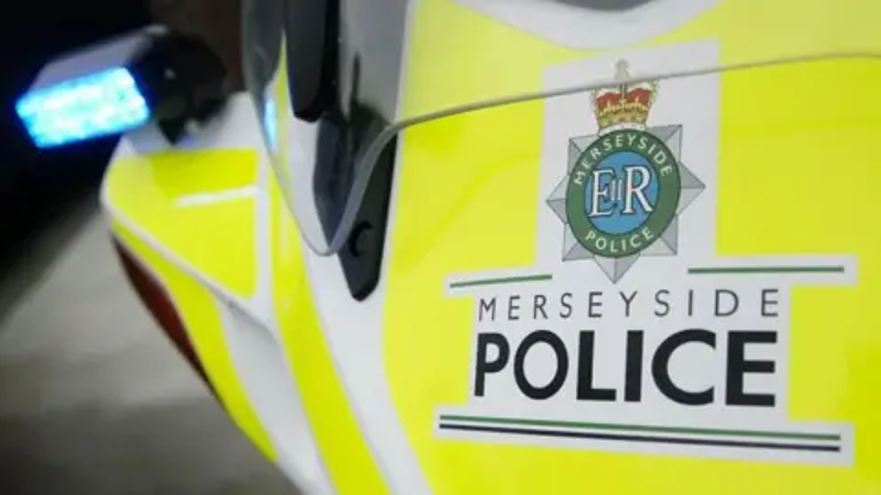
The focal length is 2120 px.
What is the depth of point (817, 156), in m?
1.083
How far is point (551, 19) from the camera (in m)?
1.175
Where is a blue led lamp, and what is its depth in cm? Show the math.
Pixel: (123, 88)
Edges: (17, 112), (223, 68)
Size in pixels = √((223 - 17)² + (112 - 68)²) = 211 px
Real size ≈ 14.5 cm
Depth = focal length · real size / size in pixels = 2120 · 14.5 / 211 = 145.7 cm
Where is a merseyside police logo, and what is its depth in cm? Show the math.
Pixel: (624, 182)
Edges: (610, 279), (626, 63)
Size in pixels = √((626 - 610)² + (279 - 63)²) = 217 px
Real size ≈ 11.7 cm
Depth = focal length · real size / size in pixels = 2120 · 11.7 / 217 = 114.3 cm
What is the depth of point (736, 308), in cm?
109.0
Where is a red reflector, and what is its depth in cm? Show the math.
Pixel: (160, 307)
Edges: (114, 239), (210, 385)
Size in pixels = √((210 - 114)² + (385 - 239)²) = 175 px
Real size ≈ 12.0 cm
Depth = focal length · real size / size in pixels = 2120 · 12.0 / 175 = 145.4 cm
